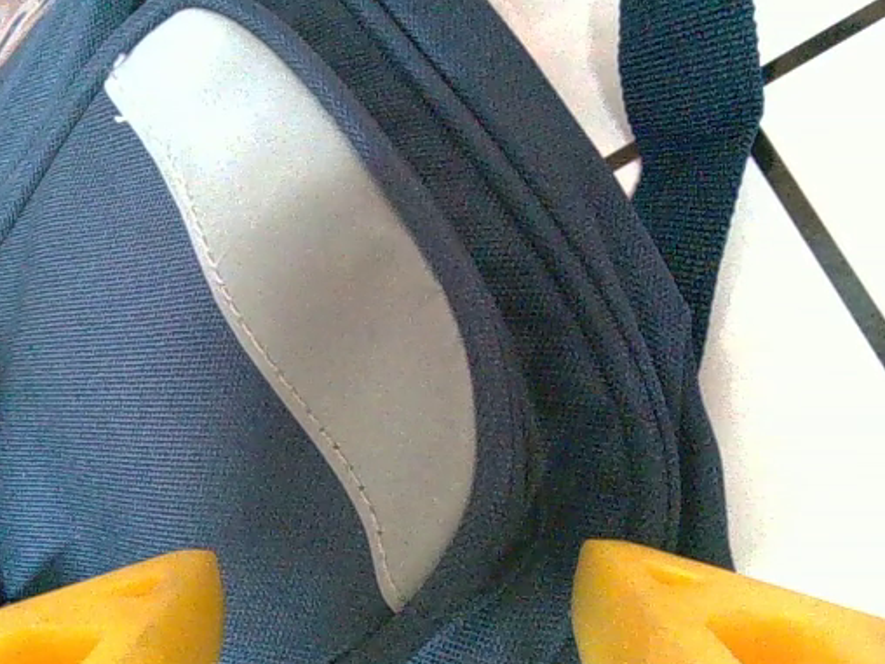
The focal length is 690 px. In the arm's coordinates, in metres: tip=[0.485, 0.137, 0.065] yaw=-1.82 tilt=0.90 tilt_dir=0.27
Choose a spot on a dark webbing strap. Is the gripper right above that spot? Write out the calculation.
Dark webbing strap: at (680, 81)
Going straight down, the gripper lands at: (444, 579)
Gap right in the picture ≈ 0.040 m
Gap up in the picture ≈ 0.089 m
Picture right, in the arm's axes = (cos(yaw), sin(yaw)) = (cos(-1.82), sin(-1.82)) = (-0.247, -0.969)
Picture up, in the arm's axes = (-sin(yaw), cos(yaw)) = (0.969, -0.247)
Move = gap right × picture right + gap up × picture up = 0.040 × (-0.247, -0.969) + 0.089 × (0.969, -0.247) = (0.076, -0.061) m
New position = tip + move = (0.485, 0.137) + (0.076, -0.061) = (0.561, 0.076) m
Length of the move = √(0.076² + (-0.061)²) = 0.097 m
Lined up (within 0.02 m)? 0.097 ≥ 0.02, so no
